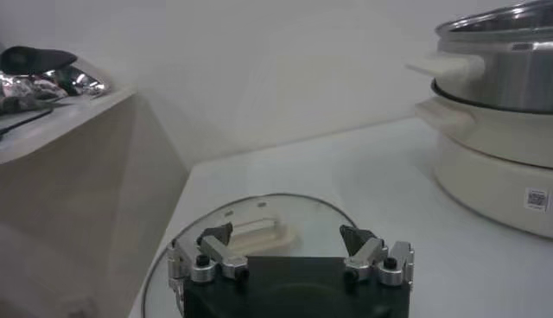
Estimate the distance between the camera and point <94, 168>.
=> Around 68.1 cm.
What is the distance between the camera and point <74, 18>?
=> It's about 54.9 cm away.
What's the camera's distance to point <37, 269>?
=> I'd estimate 79.8 cm.
Give me the depth of point <374, 86>.
=> Depth: 64.1 cm.
When you look at this photo, can you tell me which of the two, point <273, 41> or point <201, 230>, is positioned farther away from the camera that took it?
=> Point <273, 41> is more distant.
How far away from the viewer does point <490, 293> sit?
=> The camera is 27.2 cm from point <490, 293>.
How far would I have to move to get from point <201, 230> to point <94, 168> in a straight line?
=> Roughly 41.9 cm in a straight line.
How far do you reckon point <490, 293> is from point <37, 269>?
=> My estimate is 104.7 cm.
